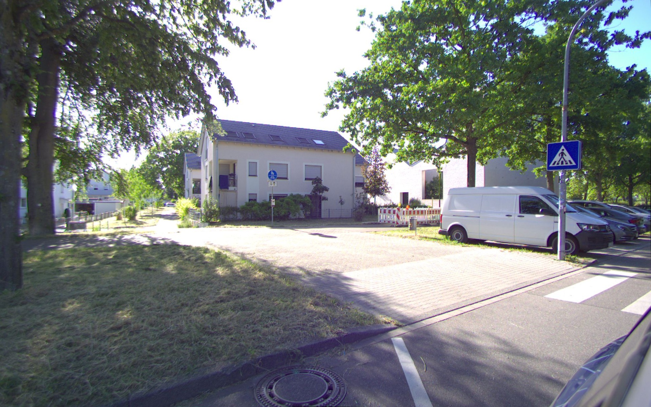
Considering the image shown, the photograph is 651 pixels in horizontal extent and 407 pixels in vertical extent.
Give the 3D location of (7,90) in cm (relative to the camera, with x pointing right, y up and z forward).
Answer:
(-404, 135, 434)

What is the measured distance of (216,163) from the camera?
2977 cm

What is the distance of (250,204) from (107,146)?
11915 mm

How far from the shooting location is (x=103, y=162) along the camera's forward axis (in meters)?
20.1

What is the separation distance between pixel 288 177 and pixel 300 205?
114 inches

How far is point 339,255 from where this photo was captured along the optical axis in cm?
934

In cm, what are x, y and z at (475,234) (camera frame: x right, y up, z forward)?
(558, -123, 1220)

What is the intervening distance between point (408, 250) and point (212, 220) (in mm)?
20782

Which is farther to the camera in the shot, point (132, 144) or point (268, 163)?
point (268, 163)

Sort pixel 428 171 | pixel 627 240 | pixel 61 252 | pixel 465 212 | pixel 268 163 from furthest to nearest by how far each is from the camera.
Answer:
pixel 428 171 > pixel 268 163 > pixel 627 240 > pixel 465 212 > pixel 61 252

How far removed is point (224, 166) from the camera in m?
32.9

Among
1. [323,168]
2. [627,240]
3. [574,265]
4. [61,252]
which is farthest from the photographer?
[323,168]

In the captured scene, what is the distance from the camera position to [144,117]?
15.2m

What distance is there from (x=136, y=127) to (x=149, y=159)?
189ft

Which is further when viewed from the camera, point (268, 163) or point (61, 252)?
point (268, 163)

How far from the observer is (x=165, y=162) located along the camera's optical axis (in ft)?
223

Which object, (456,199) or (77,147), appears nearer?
(456,199)

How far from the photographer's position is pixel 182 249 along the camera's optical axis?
8869 mm

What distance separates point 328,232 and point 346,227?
2330 mm

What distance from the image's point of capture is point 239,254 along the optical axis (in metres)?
9.31

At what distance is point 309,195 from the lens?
1349 inches

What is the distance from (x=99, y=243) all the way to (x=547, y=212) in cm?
1417

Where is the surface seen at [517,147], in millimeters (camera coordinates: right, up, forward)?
(13590, 3453, 23232)
